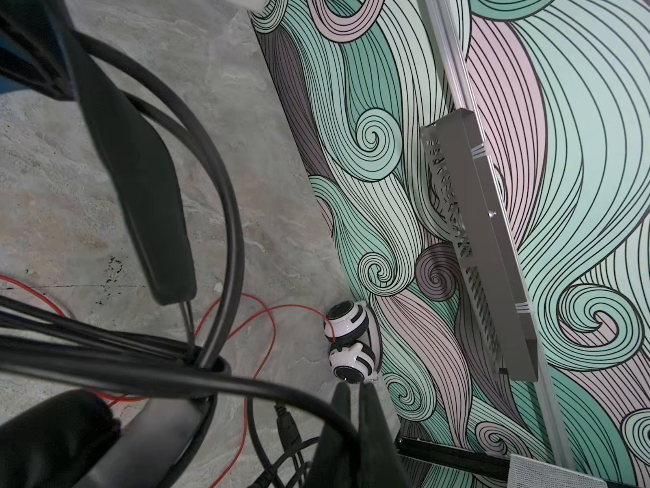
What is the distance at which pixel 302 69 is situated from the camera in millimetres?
644

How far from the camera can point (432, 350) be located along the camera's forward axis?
0.658 metres

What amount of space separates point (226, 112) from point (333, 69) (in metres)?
0.246

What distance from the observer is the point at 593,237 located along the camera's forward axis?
1.338 feet

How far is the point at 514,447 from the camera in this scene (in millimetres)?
69

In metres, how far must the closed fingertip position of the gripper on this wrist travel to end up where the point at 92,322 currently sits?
0.390

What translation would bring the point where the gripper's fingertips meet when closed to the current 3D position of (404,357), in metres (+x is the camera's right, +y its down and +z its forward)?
(0.205, 0.231, 0.617)

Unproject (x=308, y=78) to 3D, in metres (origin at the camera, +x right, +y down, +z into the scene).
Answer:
(-0.035, -0.362, 0.644)

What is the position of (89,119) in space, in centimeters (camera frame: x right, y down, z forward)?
(-8.1, -4.1, 10.4)

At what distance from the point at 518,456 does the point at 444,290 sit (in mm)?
576

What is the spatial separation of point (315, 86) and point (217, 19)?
0.224m

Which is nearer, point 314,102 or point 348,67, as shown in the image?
point 348,67

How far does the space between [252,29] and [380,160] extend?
0.418 m

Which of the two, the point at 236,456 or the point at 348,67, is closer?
the point at 236,456

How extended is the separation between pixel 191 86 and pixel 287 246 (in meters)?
0.322

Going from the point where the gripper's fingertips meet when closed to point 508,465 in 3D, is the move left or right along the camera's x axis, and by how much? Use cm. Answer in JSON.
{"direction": "right", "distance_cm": 4.5}

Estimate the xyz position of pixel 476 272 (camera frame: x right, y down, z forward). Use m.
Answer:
(0.229, 0.040, 0.391)

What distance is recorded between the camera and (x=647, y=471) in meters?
0.447

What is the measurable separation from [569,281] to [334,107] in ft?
1.876

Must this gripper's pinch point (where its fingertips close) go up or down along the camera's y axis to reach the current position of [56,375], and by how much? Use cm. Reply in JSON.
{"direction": "up", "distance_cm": 1.8}

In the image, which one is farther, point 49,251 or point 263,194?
point 263,194

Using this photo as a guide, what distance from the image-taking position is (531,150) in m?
0.427

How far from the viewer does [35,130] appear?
0.361 meters

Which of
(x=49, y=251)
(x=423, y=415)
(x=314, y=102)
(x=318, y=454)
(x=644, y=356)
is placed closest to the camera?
(x=318, y=454)

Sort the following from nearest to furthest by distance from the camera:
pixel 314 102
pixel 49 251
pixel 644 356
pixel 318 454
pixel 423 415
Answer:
pixel 318 454
pixel 49 251
pixel 644 356
pixel 314 102
pixel 423 415

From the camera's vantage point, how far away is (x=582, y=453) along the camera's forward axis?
0.505 metres

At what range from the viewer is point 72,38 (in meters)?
0.108
